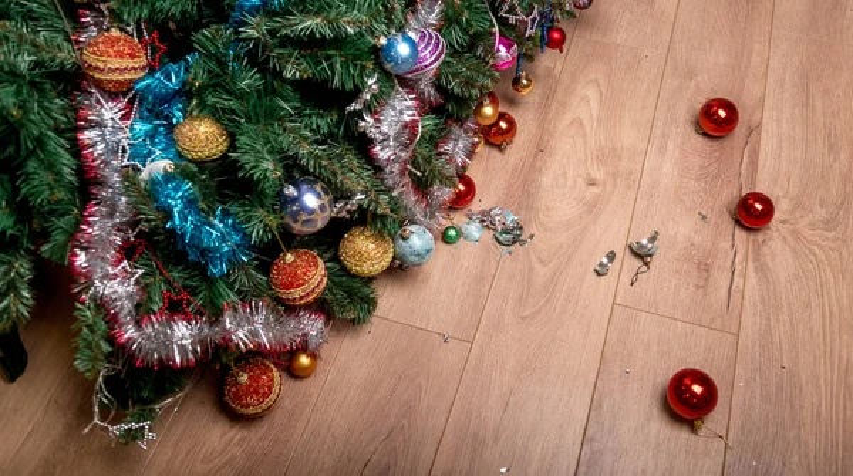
teleop here, will the red bauble on floor @ x=691, y=394 fit between the pads at 2.7 centimetres open? Reply YES or NO.
=> NO.
Find the true width of the blue ball ornament @ x=306, y=206. (in centimetres)
=> 7.1 centimetres.
Exceeds 3.6 centimetres in width: the orange ball ornament @ x=114, y=61? Reply YES or NO.
=> YES.
Checking: how far is the blue tinsel garland @ x=172, y=188 from my camera right now, in centimetres?
=> 109.5 centimetres.
